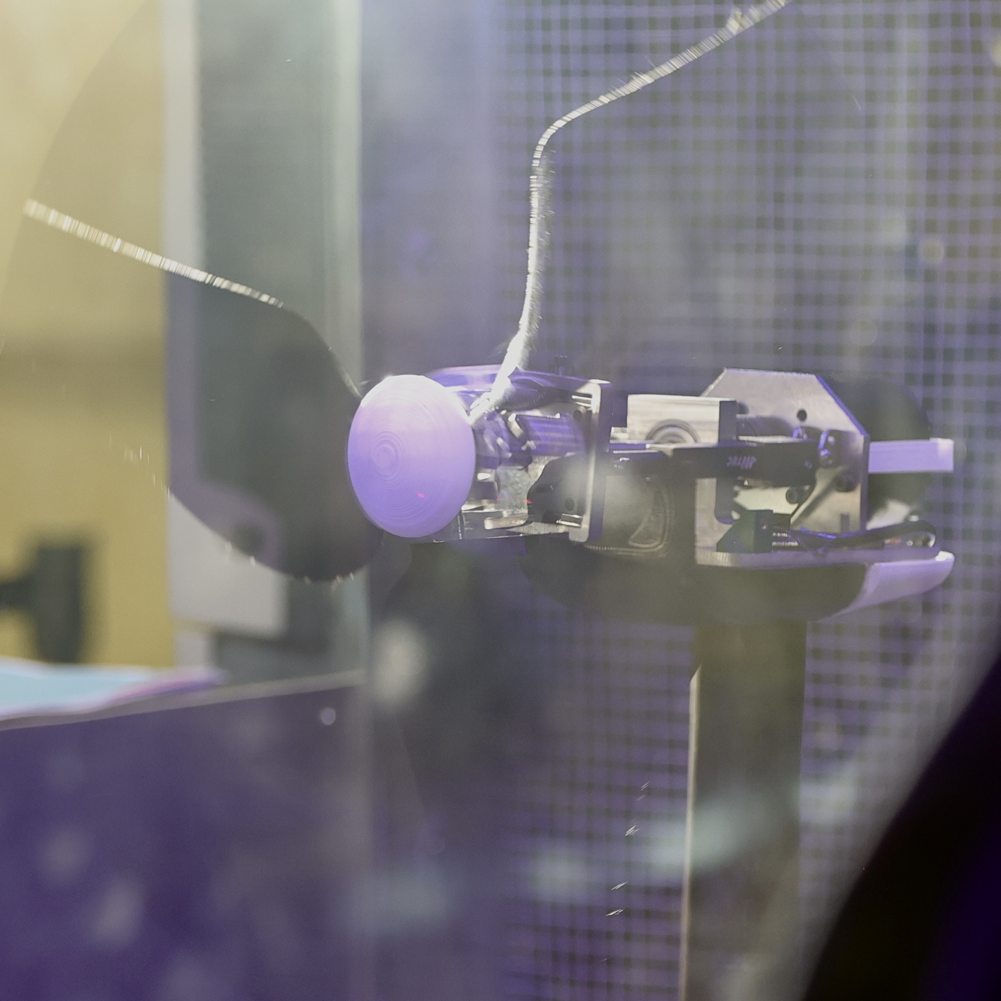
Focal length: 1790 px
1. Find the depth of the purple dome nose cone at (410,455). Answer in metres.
Looks like 0.407 metres.
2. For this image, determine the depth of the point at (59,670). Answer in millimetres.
Maybe 568 millimetres.
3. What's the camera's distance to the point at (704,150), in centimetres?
It's roughly 59.3 centimetres from the lens.
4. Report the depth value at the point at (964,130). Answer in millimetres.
Its depth is about 574 millimetres.
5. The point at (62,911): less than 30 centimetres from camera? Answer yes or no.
No.
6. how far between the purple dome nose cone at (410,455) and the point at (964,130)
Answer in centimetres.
Best guess: 25.6 centimetres.
